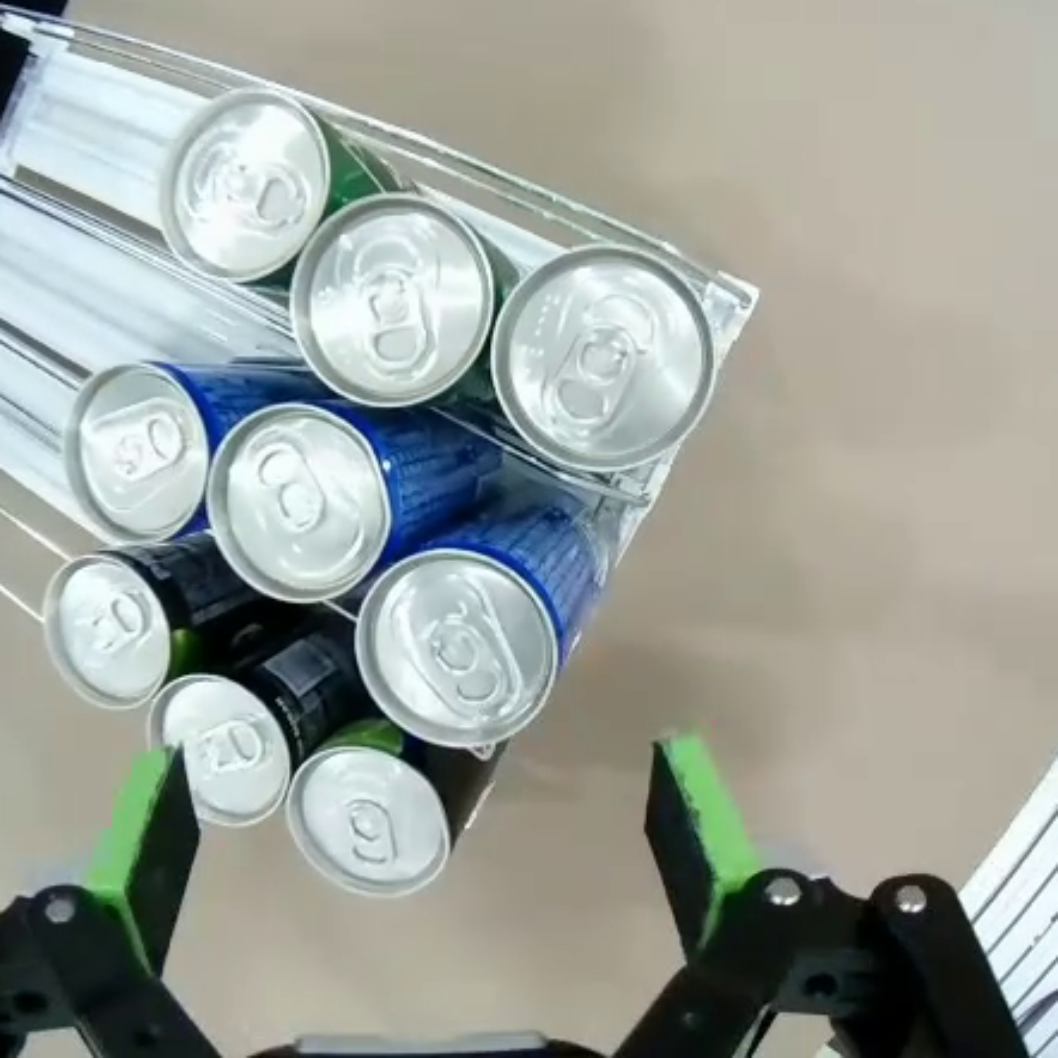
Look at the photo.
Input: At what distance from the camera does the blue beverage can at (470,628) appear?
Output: 20.9 cm.
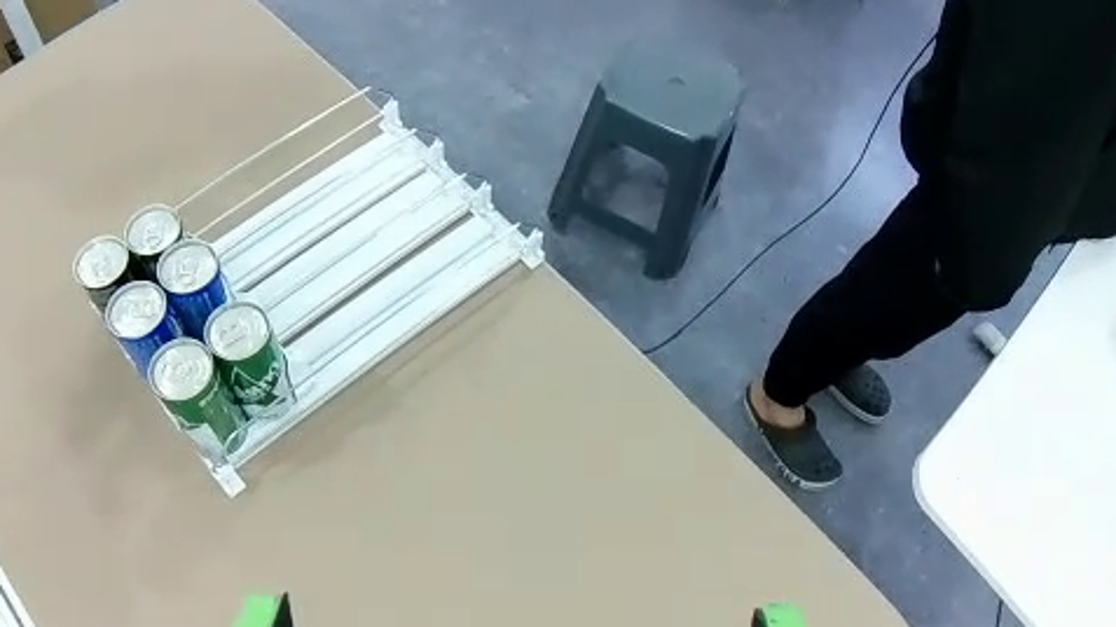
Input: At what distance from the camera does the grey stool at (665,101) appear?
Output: 154.7 cm.
